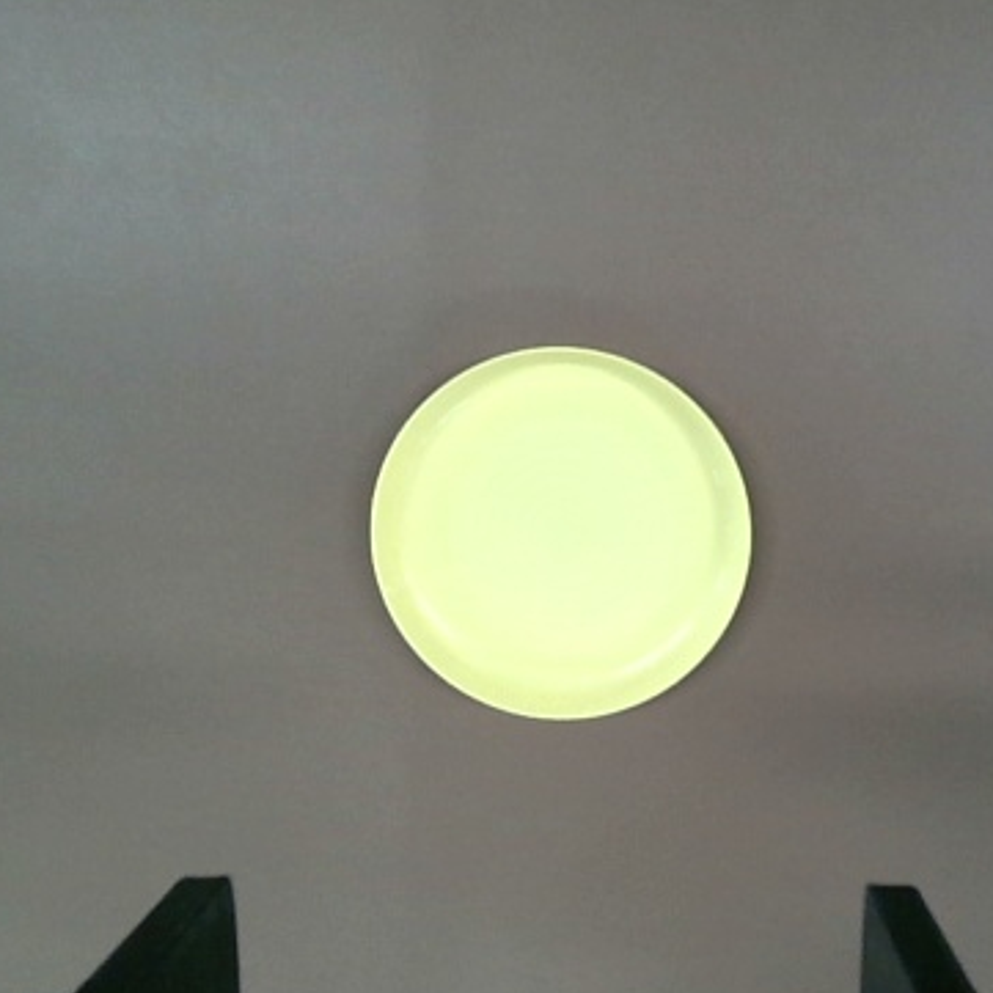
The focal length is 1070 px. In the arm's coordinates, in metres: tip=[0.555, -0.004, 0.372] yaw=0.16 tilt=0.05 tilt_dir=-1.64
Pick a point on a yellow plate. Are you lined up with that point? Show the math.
Yellow plate: pixel (559, 535)
Going straight down, the gripper lands at: (610, 522)
Offset right in the image ~ -0.025 m
Offset up in the image ~ -0.006 m
Image right, in the arm's axes = (cos(yaw), sin(yaw)) = (cos(0.16), sin(0.16)) = (0.987, 0.159)
Image up, in the arm's axes = (-sin(yaw), cos(yaw)) = (-0.159, 0.987)
Move = offset right * image right + offset up * image up = -0.025 * (0.987, 0.159) + (-0.006) * (-0.159, 0.987) = (-0.024, -0.010) m
New position = tip + move = (0.555, -0.004) + (-0.024, -0.010) = (0.531, -0.014) m
Distance to move = sqrt((-0.024)**2 + (-0.010)**2) = 0.026 m
Lined up (within 0.02 m)? 0.026 >= 0.02, so no
